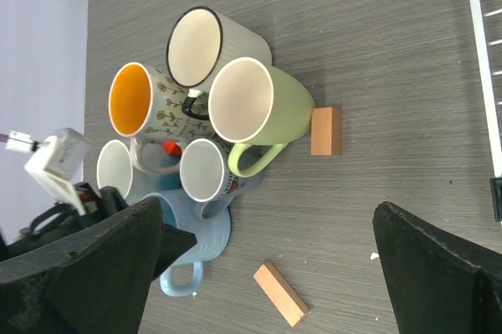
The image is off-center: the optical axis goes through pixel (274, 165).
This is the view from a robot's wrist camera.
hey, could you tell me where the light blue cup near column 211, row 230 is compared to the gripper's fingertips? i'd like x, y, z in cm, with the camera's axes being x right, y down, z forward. (-7.5, 6.2, 29.9)
